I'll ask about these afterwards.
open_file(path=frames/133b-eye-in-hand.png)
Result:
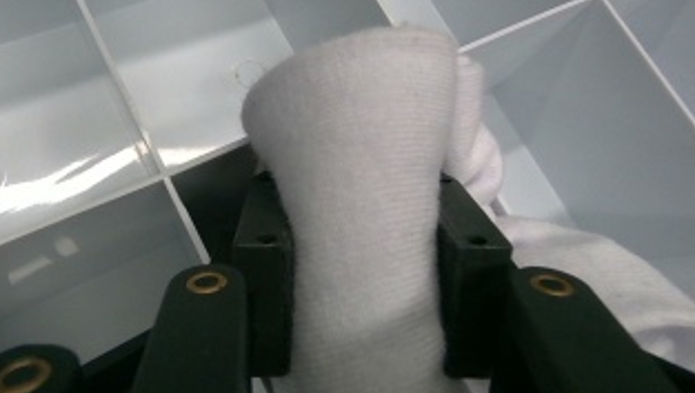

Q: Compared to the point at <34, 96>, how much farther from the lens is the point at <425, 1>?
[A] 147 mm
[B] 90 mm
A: [B] 90 mm
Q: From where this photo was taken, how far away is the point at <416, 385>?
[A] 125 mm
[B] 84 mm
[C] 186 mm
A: [B] 84 mm
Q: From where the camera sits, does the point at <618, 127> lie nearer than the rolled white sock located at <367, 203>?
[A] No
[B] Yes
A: [A] No
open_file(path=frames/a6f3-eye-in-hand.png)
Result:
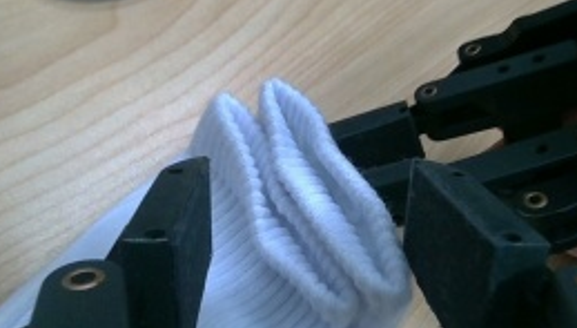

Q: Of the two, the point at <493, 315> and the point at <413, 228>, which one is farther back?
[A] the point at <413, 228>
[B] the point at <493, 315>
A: [A] the point at <413, 228>
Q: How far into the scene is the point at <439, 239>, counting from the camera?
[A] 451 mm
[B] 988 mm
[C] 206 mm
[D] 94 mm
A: [D] 94 mm
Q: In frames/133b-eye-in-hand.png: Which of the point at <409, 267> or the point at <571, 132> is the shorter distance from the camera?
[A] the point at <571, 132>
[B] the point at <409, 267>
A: [B] the point at <409, 267>
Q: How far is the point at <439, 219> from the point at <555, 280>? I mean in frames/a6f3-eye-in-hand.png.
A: 24 mm.
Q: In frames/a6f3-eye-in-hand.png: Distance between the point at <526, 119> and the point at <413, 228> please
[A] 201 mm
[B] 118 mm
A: [B] 118 mm
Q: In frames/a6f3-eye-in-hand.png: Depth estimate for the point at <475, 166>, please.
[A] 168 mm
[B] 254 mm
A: [A] 168 mm
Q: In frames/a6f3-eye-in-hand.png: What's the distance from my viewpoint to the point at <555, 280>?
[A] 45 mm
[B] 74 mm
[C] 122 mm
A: [B] 74 mm
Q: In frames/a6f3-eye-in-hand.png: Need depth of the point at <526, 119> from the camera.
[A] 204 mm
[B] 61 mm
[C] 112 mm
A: [A] 204 mm
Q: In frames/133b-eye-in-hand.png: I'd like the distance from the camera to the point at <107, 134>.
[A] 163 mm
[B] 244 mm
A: [B] 244 mm
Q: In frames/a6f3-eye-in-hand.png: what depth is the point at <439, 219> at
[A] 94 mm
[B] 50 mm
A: [A] 94 mm
